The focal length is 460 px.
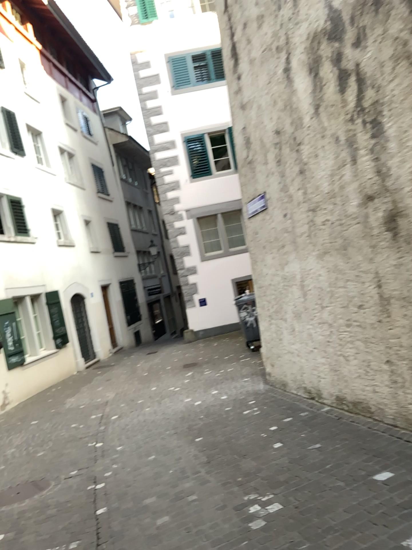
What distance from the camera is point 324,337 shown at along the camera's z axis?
4844 millimetres

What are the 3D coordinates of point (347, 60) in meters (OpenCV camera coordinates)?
(1.12, -1.64, 3.63)

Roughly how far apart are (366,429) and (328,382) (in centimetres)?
93

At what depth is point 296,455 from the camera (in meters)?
3.82

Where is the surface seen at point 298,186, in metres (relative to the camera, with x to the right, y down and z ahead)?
(0.98, -0.86, 4.84)

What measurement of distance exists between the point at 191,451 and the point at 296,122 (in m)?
3.52

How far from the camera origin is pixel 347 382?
4465 mm

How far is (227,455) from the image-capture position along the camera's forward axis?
430 centimetres

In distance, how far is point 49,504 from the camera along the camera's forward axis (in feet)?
13.9

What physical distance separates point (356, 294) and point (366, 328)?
0.31 m

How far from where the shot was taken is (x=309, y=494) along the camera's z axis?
3.07m

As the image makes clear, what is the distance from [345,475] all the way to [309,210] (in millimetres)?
2508

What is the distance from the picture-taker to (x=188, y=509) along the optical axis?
3391 mm

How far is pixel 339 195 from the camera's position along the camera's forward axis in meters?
4.06

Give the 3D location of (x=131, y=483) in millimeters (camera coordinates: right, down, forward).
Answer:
(-685, 1981, 4262)

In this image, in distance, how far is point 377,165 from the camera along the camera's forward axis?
343 centimetres

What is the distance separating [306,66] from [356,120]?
1045 millimetres
